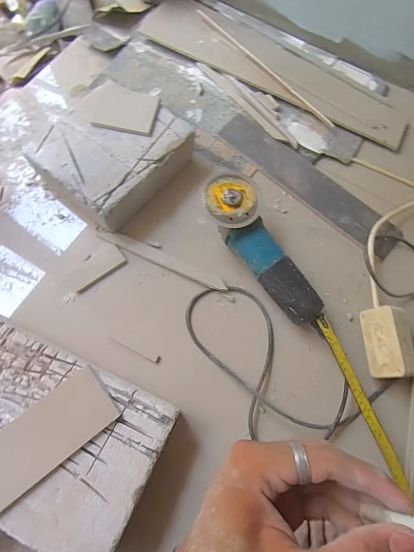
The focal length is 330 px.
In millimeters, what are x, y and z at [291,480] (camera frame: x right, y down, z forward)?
(48, 117, 189)

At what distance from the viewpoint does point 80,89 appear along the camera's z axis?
2.215ft

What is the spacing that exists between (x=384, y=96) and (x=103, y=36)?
608mm

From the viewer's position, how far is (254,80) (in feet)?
2.236

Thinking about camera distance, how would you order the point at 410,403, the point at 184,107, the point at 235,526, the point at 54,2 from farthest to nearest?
the point at 54,2 > the point at 184,107 > the point at 410,403 > the point at 235,526

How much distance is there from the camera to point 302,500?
0.220 metres

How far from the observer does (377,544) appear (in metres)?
0.167

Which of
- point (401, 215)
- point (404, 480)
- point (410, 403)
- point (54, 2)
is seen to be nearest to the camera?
point (404, 480)

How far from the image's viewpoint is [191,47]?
70.1 centimetres

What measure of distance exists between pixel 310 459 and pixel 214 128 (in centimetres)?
61.8

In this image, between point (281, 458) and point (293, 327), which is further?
point (293, 327)

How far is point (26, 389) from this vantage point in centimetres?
43.8

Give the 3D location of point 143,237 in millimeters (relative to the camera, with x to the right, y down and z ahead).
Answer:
(-114, -69, 589)

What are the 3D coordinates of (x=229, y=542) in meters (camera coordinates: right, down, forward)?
(0.012, 0.143, 0.177)

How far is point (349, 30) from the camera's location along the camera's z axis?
26.43 inches

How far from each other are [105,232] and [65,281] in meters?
0.110

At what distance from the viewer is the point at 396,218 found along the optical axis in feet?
1.986

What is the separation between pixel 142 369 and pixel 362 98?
2.246 feet

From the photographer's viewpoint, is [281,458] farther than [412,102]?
No

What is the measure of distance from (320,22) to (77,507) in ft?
3.104

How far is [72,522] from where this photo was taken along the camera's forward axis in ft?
1.286

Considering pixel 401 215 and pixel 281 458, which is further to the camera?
pixel 401 215

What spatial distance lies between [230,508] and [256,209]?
0.418 metres
